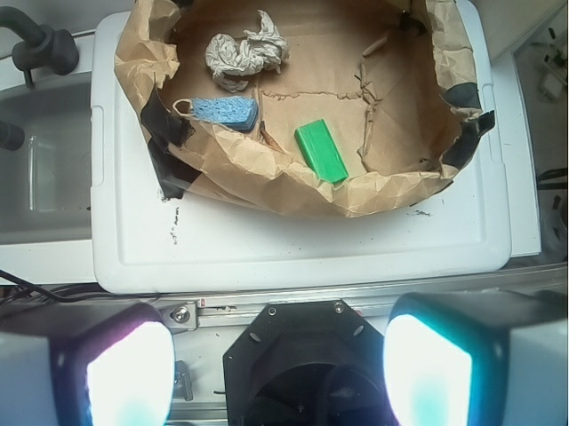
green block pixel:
column 320, row 151
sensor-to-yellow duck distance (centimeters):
not in the image
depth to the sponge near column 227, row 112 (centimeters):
26.8
